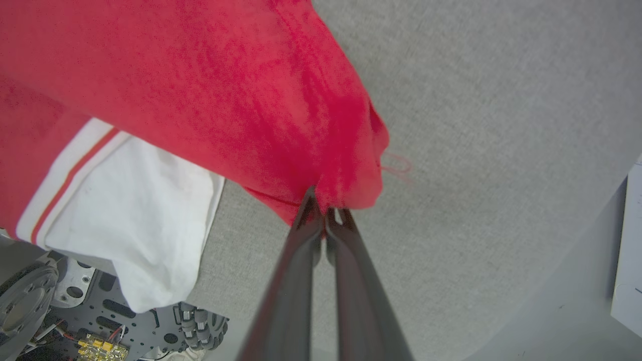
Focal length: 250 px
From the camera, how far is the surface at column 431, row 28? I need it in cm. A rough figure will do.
14 centimetres

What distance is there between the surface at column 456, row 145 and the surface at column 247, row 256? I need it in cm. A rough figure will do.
16 centimetres

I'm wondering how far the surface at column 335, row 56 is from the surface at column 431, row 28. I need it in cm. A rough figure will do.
6 centimetres

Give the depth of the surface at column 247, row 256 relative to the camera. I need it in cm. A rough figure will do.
16 centimetres

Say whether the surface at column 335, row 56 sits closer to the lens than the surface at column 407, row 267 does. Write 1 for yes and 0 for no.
1

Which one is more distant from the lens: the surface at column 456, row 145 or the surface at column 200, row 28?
the surface at column 456, row 145

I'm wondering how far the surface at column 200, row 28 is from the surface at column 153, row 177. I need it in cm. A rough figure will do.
9 centimetres

